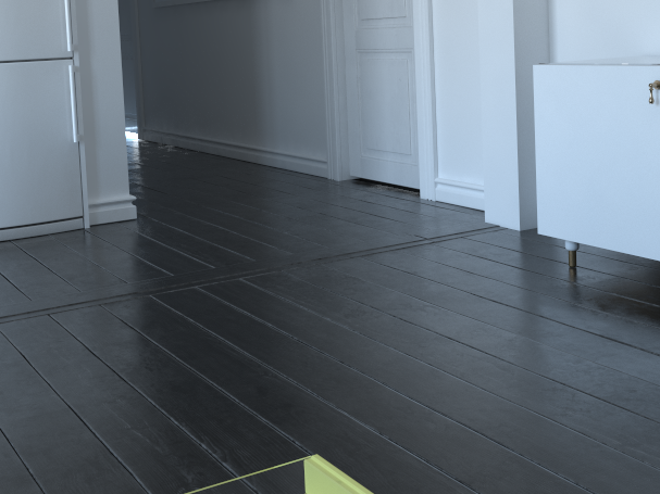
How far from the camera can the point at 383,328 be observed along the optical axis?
2.90m

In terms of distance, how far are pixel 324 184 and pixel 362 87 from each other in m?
0.61

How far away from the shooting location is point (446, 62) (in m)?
4.66

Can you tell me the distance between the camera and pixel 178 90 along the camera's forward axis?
24.9ft

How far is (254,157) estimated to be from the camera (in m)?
6.55

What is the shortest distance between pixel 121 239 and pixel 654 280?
2256 millimetres

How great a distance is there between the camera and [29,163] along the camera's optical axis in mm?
4350

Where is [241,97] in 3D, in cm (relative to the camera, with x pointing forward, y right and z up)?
(664, -62, 105)

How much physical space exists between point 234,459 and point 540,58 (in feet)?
8.40

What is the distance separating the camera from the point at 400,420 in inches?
88.5

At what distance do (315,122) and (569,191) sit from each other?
2711 mm

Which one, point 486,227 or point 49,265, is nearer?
point 49,265

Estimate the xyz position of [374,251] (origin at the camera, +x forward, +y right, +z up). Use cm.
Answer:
(386, 18, -1)

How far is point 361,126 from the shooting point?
550 centimetres

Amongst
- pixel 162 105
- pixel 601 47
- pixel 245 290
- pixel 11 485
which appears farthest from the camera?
pixel 162 105

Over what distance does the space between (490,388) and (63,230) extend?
2.69 meters

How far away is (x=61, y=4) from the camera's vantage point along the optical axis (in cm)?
430

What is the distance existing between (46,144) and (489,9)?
6.90 feet

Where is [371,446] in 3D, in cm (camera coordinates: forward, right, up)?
(212, 9, -42)

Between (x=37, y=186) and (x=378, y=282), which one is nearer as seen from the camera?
(x=378, y=282)

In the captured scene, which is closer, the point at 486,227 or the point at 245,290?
the point at 245,290

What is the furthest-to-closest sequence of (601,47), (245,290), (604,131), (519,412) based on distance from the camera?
(601,47) > (245,290) > (604,131) > (519,412)

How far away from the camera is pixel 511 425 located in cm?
220
